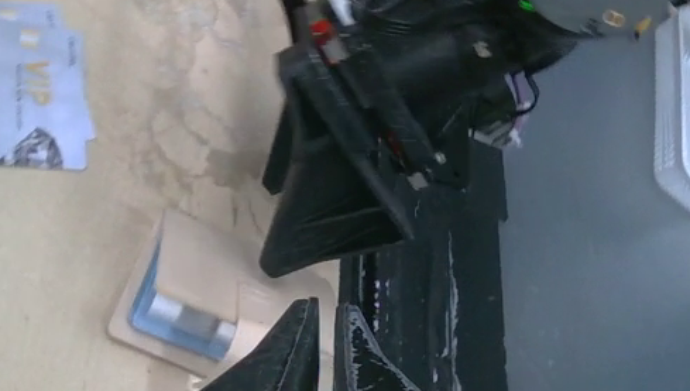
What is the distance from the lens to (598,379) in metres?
0.47

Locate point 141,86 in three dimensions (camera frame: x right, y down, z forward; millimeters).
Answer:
(-120, -64, 364)

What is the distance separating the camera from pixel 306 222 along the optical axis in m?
0.28

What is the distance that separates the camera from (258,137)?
39.6cm

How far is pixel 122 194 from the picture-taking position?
1.095 feet

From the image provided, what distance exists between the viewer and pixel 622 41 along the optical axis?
0.71m

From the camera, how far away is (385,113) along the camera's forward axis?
0.26 metres

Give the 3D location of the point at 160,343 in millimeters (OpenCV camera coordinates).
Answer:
(-96, 77, 314)

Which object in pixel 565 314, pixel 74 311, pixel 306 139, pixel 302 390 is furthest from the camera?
pixel 565 314

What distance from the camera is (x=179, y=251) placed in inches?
12.67

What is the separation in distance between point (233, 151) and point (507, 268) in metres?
0.23

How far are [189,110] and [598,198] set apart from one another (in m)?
0.39

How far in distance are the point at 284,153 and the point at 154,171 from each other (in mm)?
75

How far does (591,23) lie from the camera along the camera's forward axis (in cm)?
20.1

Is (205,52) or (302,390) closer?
(302,390)

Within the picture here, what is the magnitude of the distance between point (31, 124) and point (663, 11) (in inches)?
11.69

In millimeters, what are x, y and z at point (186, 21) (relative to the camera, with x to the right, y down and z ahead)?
(-102, -112, 399)

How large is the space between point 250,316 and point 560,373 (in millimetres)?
262

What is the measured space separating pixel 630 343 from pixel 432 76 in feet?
1.21

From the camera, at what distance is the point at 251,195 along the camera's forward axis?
0.38 meters

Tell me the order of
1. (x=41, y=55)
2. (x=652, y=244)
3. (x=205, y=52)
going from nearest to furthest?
(x=41, y=55) → (x=205, y=52) → (x=652, y=244)

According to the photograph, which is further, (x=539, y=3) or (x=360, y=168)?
(x=360, y=168)
